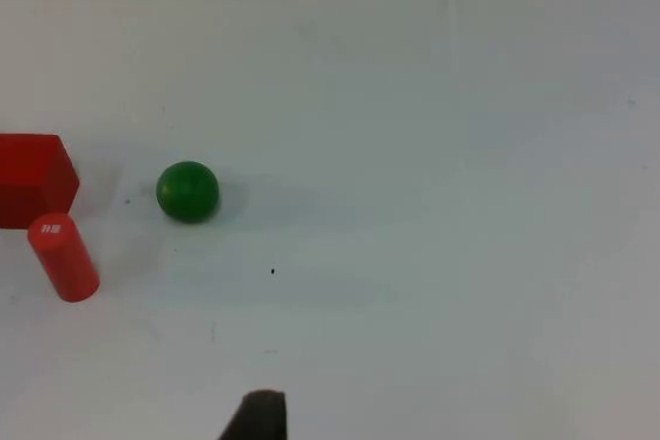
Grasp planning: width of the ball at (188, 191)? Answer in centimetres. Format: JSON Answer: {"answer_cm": 4.3}
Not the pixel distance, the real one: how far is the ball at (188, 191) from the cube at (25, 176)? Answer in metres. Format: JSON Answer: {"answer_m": 0.108}
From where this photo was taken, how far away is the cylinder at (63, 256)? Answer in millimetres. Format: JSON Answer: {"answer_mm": 443}
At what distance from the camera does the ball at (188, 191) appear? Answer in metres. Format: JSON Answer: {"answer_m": 0.497}
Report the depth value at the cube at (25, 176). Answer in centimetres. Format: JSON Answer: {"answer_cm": 48.8}
